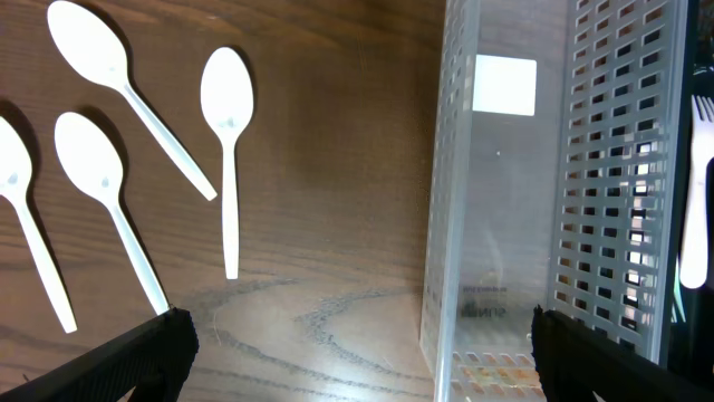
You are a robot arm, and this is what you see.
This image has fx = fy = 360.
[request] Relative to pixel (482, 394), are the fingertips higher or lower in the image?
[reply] higher
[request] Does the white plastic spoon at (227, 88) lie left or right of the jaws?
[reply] left
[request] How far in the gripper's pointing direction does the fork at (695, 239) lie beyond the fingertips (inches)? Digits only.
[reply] 7.0
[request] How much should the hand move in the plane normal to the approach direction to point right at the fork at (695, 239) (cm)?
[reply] right by 27.5, down by 8.5
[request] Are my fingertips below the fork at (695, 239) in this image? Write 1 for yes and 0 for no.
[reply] 1
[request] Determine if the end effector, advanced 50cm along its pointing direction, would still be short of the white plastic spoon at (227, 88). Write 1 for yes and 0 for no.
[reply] 0
